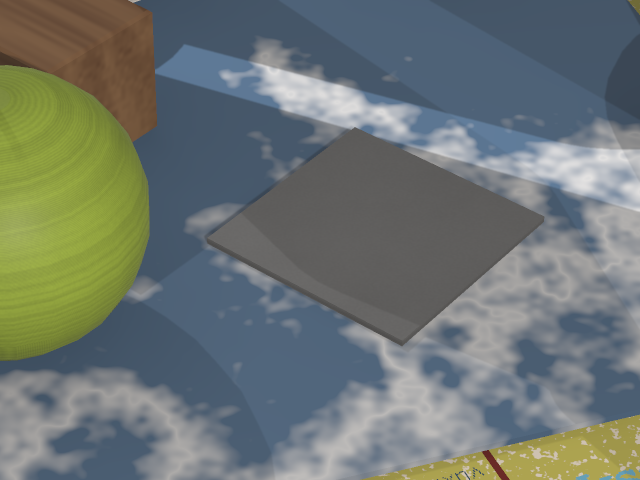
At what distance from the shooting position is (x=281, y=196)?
0.61 metres

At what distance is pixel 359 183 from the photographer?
616 mm

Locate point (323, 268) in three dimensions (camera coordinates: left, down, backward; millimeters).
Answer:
(-1, 8, -585)

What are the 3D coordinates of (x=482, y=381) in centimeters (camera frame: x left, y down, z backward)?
(-4.3, 3.8, -55.3)

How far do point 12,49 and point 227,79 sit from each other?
88 millimetres

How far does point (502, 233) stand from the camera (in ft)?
1.96

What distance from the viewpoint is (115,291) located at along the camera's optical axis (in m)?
0.54

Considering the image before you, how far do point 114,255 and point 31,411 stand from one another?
0.05 m

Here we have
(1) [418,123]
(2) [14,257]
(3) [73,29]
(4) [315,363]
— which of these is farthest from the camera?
(1) [418,123]

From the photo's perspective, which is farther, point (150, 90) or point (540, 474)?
point (150, 90)

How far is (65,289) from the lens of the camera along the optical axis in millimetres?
520

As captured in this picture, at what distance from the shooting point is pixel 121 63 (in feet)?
2.00

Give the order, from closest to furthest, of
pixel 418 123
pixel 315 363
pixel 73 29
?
1. pixel 315 363
2. pixel 73 29
3. pixel 418 123

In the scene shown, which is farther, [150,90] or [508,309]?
[150,90]

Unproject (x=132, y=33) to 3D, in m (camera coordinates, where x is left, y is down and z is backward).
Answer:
(0.055, -0.060, -0.609)

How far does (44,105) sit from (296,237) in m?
0.10

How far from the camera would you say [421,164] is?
24.53 inches

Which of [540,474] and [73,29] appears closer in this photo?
[540,474]

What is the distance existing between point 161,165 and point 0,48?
6.2cm

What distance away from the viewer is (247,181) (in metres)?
0.62

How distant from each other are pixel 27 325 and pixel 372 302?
10.2cm

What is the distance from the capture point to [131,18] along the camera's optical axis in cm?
60.8

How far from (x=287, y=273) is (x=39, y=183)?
9.6 cm
